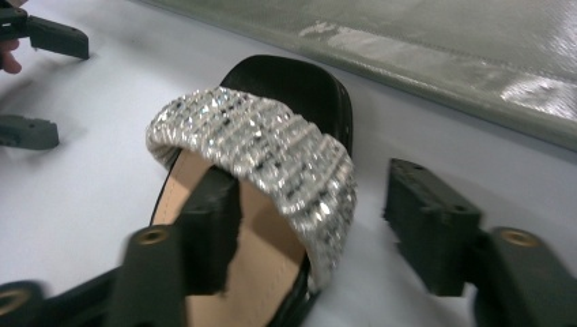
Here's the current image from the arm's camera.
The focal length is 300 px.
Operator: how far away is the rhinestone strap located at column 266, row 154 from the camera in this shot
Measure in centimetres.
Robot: The rhinestone strap located at column 266, row 154 sits 8.3 centimetres from the camera.
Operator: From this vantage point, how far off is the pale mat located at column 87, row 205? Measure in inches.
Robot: The pale mat located at column 87, row 205 is at a depth of 6.7 inches.
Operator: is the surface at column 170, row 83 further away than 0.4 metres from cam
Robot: No
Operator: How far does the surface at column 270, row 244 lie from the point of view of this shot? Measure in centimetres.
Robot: From the lens, the surface at column 270, row 244 is about 9.4 centimetres away.
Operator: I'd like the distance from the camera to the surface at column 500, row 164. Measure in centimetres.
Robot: In this image, the depth of the surface at column 500, row 164 is roughly 11.3 centimetres.
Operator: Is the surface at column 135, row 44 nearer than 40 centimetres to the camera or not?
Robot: Yes
